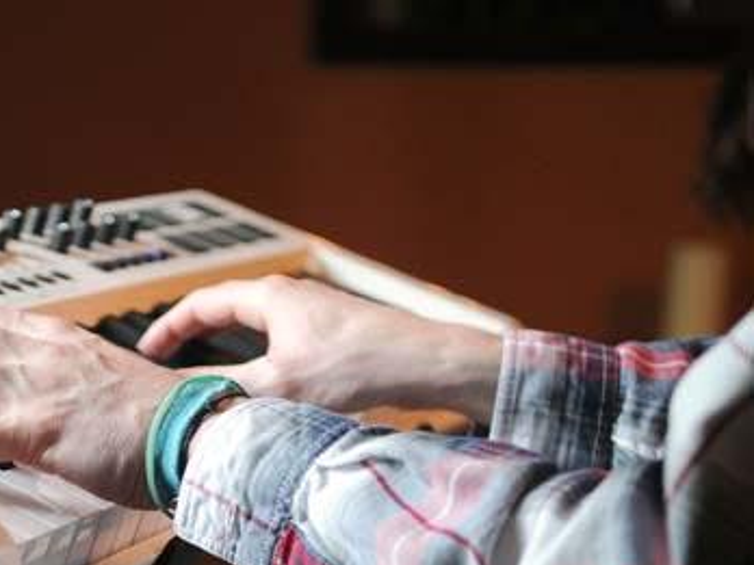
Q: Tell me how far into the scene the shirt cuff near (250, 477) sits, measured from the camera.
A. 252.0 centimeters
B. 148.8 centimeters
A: B. 148.8 centimeters
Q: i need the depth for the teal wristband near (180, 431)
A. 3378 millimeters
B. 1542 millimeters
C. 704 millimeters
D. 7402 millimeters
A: B. 1542 millimeters
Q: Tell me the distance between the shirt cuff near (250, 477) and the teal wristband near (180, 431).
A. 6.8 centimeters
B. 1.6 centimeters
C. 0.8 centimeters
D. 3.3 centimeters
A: A. 6.8 centimeters
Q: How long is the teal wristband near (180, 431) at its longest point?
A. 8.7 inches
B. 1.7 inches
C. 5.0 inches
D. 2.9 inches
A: D. 2.9 inches
